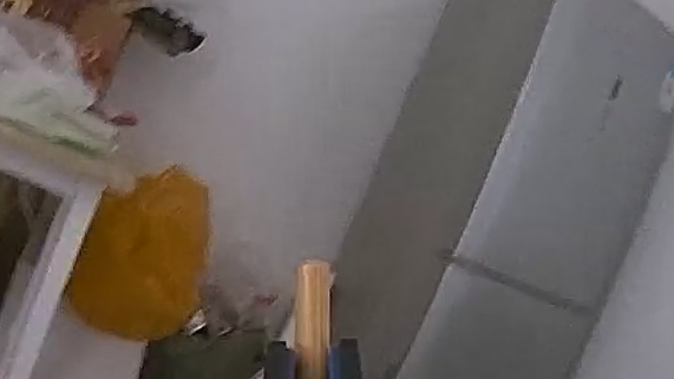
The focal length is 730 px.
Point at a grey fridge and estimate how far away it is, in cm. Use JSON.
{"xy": [529, 213], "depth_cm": 194.5}
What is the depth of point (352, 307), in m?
2.20
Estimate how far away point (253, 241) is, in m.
2.31
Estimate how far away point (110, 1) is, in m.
1.87
